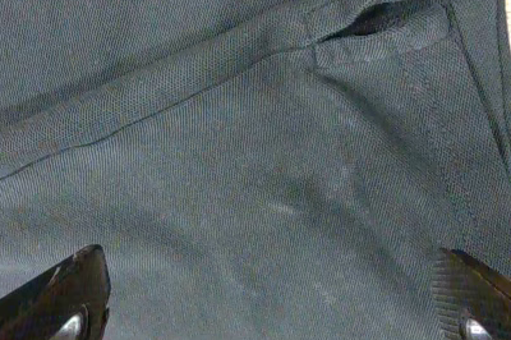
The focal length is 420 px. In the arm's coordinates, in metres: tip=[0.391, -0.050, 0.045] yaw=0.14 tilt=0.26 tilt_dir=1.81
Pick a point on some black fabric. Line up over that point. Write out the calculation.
Black fabric: at (194, 85)
Where the gripper would land: (284, 186)
Offset right in the picture ≈ -0.030 m
Offset up in the picture ≈ 0.036 m
Picture right, in the arm's axes = (cos(yaw), sin(yaw)) = (cos(0.14), sin(0.14)) = (0.990, 0.140)
Picture up, in the arm's axes = (-sin(yaw), cos(yaw)) = (-0.140, 0.990)
Move = offset right × picture right + offset up × picture up = -0.030 × (0.990, 0.140) + 0.036 × (-0.140, 0.990) = (-0.035, 0.031) m
Goal = tip + move = (0.391, -0.050) + (-0.035, 0.031) = (0.356, -0.019) m
Length of the move = √((-0.035)² + 0.031²) = 0.047 m
Lined up already (within 0.02 m)? 0.047 ≥ 0.02, so no
